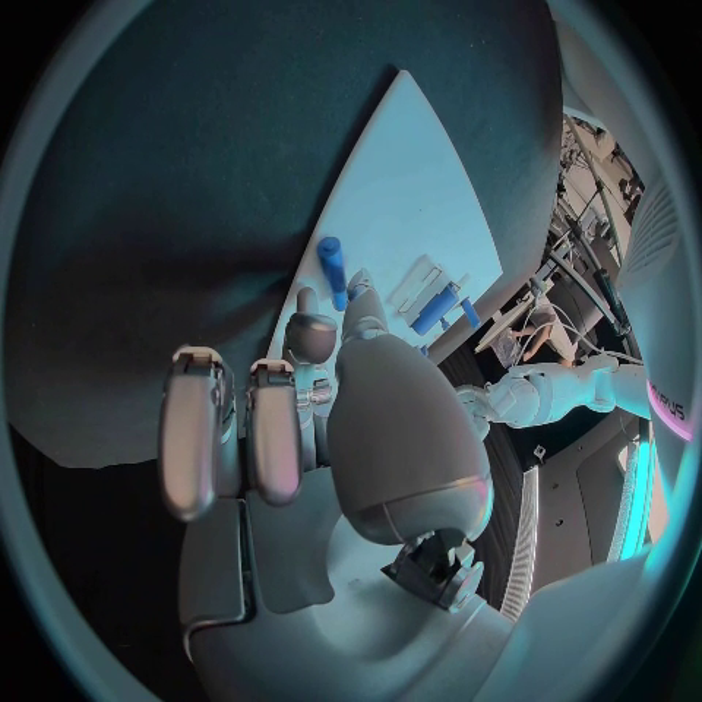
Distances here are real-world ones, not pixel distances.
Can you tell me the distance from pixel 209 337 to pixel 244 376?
2.59 inches

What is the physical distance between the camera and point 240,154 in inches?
2.42

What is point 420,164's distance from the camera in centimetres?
9.5

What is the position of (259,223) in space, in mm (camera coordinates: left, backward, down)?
(45, -90, -54)

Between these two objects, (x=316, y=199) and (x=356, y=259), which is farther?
(x=356, y=259)

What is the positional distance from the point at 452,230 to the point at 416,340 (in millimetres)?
187

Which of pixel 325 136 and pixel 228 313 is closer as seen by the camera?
pixel 325 136

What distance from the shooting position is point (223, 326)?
0.128 metres

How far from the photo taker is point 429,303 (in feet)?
0.667

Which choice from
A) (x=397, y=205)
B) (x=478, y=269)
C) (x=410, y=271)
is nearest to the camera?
(x=397, y=205)

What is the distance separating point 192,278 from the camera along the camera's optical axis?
0.091 m

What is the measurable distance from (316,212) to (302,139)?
35 mm

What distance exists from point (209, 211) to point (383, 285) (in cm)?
14.4

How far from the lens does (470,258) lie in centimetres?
20.6

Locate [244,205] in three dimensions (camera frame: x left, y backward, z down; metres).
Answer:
(0.050, -0.079, -0.057)

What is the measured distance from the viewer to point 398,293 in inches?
7.64

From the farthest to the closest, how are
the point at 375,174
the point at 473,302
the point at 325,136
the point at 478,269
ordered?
the point at 473,302
the point at 478,269
the point at 375,174
the point at 325,136

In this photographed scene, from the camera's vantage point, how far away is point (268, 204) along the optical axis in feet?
0.278

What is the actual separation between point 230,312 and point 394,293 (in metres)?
0.149

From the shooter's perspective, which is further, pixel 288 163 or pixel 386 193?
pixel 386 193

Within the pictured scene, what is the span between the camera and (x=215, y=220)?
0.252 feet

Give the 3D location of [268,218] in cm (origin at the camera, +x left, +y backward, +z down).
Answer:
(4.1, -9.0, -5.5)

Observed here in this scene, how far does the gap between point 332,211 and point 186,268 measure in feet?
0.284
